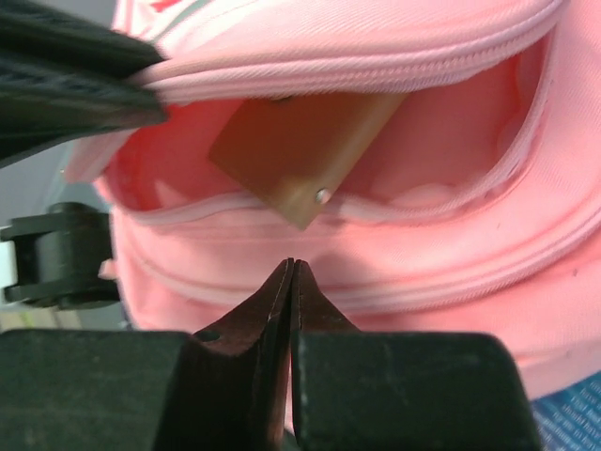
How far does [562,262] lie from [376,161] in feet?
0.264

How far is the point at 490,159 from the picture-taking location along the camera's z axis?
0.147 meters

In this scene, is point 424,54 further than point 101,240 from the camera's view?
No

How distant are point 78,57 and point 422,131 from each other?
0.124 metres

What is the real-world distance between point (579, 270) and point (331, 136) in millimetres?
102

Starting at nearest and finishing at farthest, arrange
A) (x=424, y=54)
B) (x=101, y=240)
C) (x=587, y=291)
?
(x=424, y=54)
(x=587, y=291)
(x=101, y=240)

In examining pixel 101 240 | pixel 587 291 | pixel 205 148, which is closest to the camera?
pixel 587 291

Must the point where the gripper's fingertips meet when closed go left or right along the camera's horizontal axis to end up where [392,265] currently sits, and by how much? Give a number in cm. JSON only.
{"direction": "right", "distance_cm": 4.0}

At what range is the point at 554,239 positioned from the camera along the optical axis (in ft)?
0.425

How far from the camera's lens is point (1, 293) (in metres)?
0.275

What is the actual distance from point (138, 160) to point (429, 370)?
0.570 ft

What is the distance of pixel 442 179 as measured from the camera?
0.499 feet

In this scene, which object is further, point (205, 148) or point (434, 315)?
point (205, 148)

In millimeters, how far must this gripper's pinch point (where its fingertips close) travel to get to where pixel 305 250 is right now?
19

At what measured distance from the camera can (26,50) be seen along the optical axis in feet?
0.251

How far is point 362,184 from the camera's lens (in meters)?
0.161

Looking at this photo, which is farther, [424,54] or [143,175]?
[143,175]

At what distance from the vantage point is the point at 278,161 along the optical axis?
0.149m

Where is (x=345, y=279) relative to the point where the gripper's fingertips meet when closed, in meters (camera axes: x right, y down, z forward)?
(0.021, 0.005, 0.007)

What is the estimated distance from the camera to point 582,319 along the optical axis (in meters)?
0.129

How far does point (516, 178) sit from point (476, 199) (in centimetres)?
1.7

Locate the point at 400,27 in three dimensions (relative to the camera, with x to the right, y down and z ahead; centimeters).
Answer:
(2.1, -4.5, 8.4)

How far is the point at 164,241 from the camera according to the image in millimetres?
195

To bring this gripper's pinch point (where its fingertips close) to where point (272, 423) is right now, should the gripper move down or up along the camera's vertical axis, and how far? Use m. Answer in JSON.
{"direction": "down", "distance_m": 0.019}

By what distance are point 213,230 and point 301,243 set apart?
1.89 inches

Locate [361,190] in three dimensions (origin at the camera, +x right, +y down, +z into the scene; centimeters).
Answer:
(2.3, -1.4, 16.1)

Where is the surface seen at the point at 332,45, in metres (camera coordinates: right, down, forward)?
(0.006, -0.041, 0.084)
